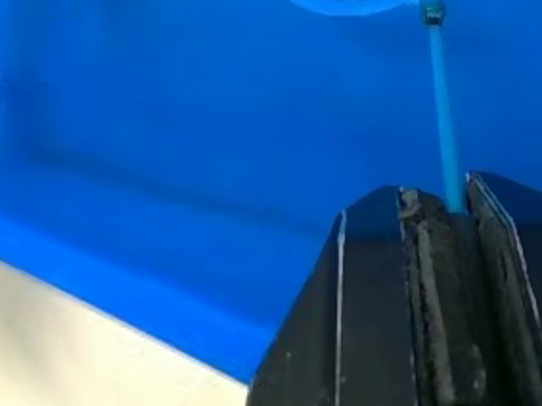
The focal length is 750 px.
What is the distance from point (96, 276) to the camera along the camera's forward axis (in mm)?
175

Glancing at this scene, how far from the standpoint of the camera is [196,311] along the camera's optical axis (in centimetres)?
15.1

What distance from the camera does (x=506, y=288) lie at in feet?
0.22

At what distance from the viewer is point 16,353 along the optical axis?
351 mm

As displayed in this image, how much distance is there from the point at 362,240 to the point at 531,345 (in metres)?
0.02

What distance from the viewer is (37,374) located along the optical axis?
339 mm

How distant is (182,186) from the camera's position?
0.23 meters

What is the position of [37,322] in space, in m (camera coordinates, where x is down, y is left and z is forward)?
(0.050, 0.096, 0.334)

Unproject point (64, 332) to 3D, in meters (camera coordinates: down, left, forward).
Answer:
(0.052, 0.082, 0.319)

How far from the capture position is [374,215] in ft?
0.26

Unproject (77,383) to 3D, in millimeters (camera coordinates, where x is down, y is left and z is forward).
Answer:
(72, 76, 317)

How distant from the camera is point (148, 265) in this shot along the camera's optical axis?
0.563 feet

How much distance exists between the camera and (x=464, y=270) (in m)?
0.07
